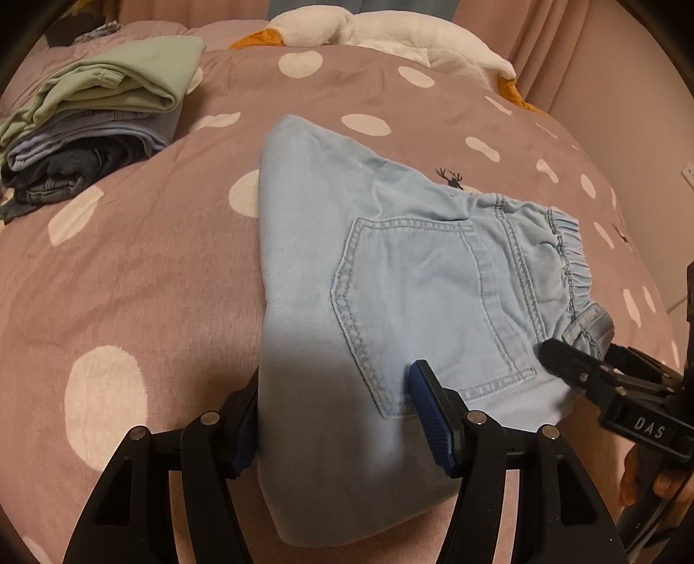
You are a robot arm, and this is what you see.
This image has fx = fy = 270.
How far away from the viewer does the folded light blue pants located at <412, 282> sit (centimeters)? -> roughly 13.3 centimeters
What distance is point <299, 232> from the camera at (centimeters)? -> roughly 10.6 centimeters
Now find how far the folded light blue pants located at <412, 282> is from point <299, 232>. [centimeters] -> roughly 6.2 centimeters
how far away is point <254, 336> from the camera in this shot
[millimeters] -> roughly 128 millimeters
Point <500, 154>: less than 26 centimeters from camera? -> nope
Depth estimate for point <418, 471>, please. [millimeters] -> roughly 87 millimeters
